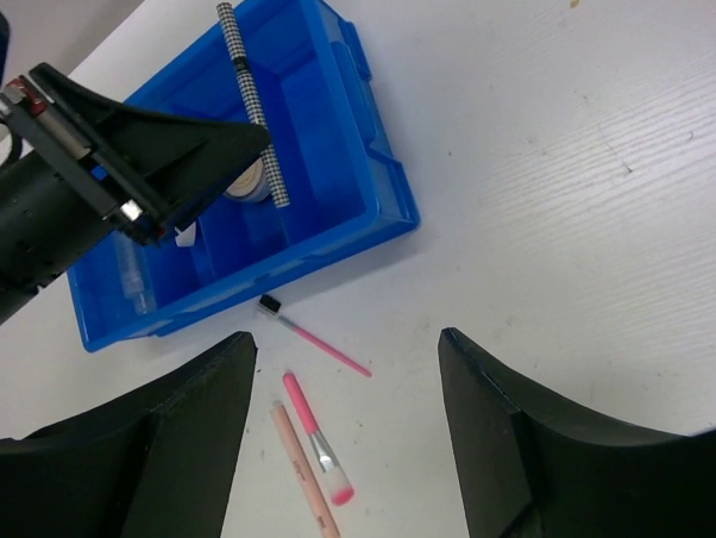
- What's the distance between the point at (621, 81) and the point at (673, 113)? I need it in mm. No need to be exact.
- 38 millimetres
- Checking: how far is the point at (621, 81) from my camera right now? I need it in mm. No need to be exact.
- 304 millimetres
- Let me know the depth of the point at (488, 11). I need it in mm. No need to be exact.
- 346 millimetres
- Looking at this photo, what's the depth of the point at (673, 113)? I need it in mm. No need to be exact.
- 290 millimetres
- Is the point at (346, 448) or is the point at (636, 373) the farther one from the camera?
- the point at (346, 448)
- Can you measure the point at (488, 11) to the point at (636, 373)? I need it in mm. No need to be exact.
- 275 millimetres
